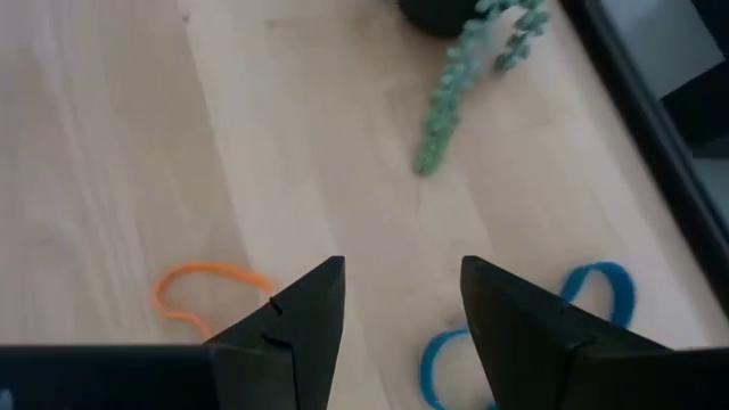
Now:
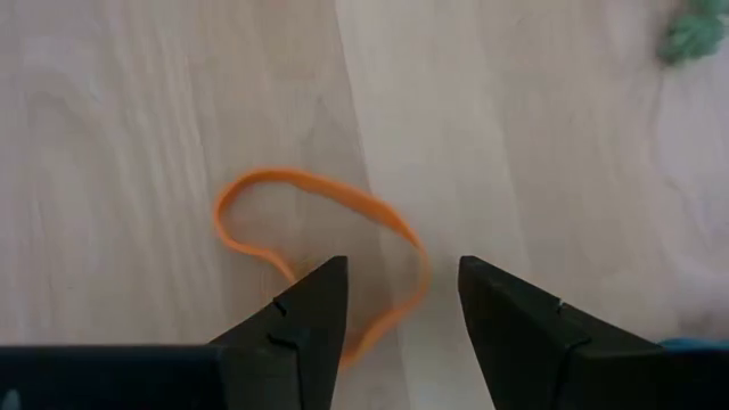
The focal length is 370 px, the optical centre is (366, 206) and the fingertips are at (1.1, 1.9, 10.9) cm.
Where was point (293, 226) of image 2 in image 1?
[206, 299]
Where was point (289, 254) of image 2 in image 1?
[205, 317]
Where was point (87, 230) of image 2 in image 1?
[67, 314]
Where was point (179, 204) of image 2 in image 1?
[131, 292]
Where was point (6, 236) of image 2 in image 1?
[7, 325]
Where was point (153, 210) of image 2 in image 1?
[113, 297]
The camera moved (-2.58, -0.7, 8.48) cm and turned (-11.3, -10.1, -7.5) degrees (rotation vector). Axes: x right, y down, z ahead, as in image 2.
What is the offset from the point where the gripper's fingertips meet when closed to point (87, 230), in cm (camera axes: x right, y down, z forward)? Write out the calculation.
In image 1: (67, 314)
Lens distortion: small
Corrected for the turn = (67, 314) rotated by (11.3, 10.1, 7.5) degrees = (163, 200)
Disparity in x = 163 − 87 = 76 px
Pixels from centre = 163 − 366 = -203 px
Depth = (focal length × move right − pixels from centre × move ahead) ÷ disparity = (370 × (-2.58) − (-203) × 8.48) ÷ 76 = (-954.6 − (-1721.44)) ÷ 76 = 766.84 ÷ 76 = 10.1 cm
Right of the camera = (x − centre x) × depth ÷ focal length = (87 − 366) × 10.1 ÷ 370 = -7.6 cm
Down from the camera = (y − centre y) × depth ÷ focal length = (230 − 206) × 10.1 ÷ 370 = 0.7 cm
From the fingertips = (right, down, depth) − fingertips = (-7.6, 0.7, 10.1) − (1.1, 1.9, 10.9) = (-8.7, -1.2, -0.8) cm
Between the fingers? no
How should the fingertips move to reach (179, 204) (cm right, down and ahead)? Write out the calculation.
In image 1: (131, 292)
Lens distortion: small
Corrected for the turn = (131, 292) rotated by (11.3, 10.1, 7.5) degrees = (214, 189)
Disparity in x = 214 − 179 = 35 px
Pixels from centre = 214 − 366 = -152 px
Depth = (focal length × move right − pixels from centre × move ahead) ÷ disparity = (370 × (-2.58) − (-152) × 8.48) ÷ 35 = (-954.6 − (-1288.96)) ÷ 35 = 334.36 ÷ 35 = 9.6 cm
Right of the camera = (x − centre x) × depth ÷ focal length = (179 − 366) × 9.6 ÷ 370 = -4.9 cm
Down from the camera = (y − centre y) × depth ÷ focal length = (204 − 206) × 9.6 ÷ 370 = -0.1 cm
From the fingertips = (right, down, depth) − fingertips = (-4.9, -0.1, 9.6) − (1.1, 1.9, 10.9) = (-6.0, -2.0, -1.3) cm
Between the fingers? no
